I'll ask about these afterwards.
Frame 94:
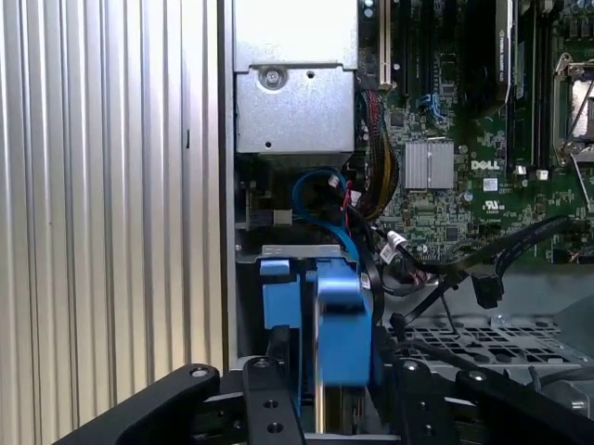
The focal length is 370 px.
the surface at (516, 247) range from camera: 191mm
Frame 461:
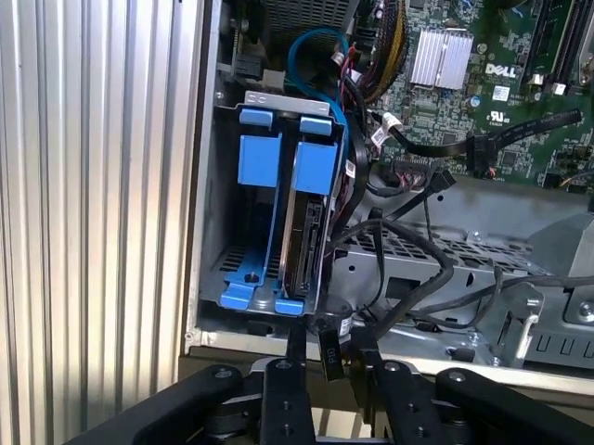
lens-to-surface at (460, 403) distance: 97mm
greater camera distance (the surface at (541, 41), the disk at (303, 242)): The surface at (541, 41)
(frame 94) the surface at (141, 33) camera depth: 357mm
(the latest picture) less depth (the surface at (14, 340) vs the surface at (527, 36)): The surface at (527, 36)
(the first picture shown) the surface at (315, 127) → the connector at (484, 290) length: 113mm
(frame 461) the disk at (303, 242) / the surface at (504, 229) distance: 246mm
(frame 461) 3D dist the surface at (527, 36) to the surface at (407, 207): 171mm
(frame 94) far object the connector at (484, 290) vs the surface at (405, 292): The surface at (405, 292)
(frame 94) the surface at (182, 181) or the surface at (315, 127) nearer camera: The surface at (315, 127)
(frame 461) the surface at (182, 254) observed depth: 373mm
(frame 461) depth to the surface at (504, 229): 356mm
